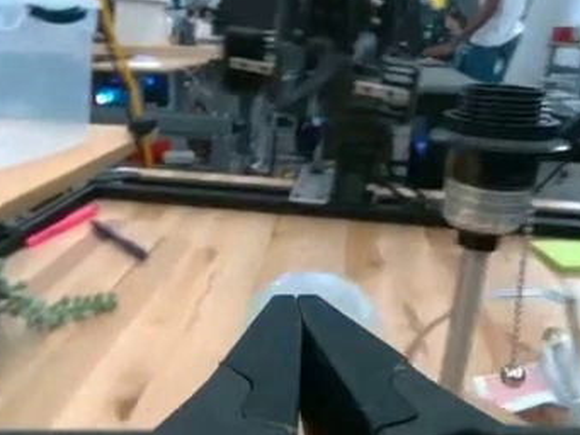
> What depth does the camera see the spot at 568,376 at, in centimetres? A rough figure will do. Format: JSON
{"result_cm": 38}
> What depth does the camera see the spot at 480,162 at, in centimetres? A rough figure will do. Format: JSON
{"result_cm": 24}
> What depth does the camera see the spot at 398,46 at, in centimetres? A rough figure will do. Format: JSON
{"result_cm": 51}
